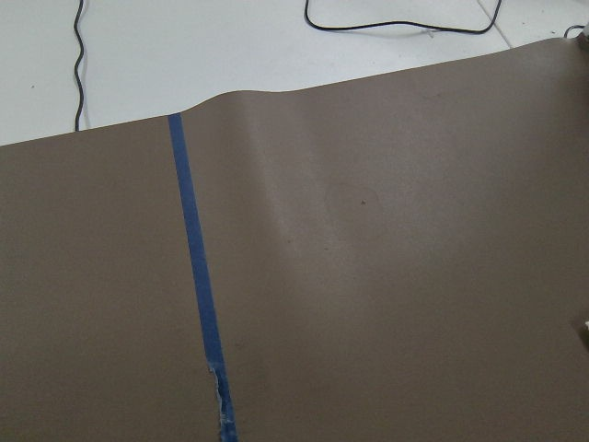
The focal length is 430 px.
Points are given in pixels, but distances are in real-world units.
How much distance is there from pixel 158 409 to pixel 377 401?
126 mm

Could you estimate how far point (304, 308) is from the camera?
0.273m

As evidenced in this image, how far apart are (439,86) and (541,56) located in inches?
4.05

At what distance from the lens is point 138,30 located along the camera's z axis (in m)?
0.547

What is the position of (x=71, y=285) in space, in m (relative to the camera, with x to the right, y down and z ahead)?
(-0.146, 0.041, 0.279)

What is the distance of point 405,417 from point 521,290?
114mm

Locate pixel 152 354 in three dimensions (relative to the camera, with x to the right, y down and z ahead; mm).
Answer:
(-86, 80, 259)

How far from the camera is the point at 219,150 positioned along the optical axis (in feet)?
1.083

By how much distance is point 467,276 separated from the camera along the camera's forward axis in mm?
283

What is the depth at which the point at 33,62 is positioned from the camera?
52.0 centimetres

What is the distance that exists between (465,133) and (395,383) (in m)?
0.201

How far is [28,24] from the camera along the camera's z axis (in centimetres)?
55.3

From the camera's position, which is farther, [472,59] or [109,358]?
[472,59]

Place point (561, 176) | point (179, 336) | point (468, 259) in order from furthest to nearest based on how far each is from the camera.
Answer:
point (561, 176)
point (468, 259)
point (179, 336)

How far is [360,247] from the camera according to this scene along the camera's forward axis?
0.293 m

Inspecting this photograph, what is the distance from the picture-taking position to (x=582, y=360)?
0.258 m

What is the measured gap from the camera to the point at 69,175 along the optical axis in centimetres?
31.9

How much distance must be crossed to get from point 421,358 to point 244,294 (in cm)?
11.7

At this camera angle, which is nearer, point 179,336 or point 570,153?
point 179,336

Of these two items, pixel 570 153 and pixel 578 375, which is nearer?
pixel 578 375

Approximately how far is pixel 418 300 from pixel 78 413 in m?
0.213

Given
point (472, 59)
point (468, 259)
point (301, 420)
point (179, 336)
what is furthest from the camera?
point (472, 59)

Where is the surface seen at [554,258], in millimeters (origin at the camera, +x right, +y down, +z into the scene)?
(176, 24, 289)
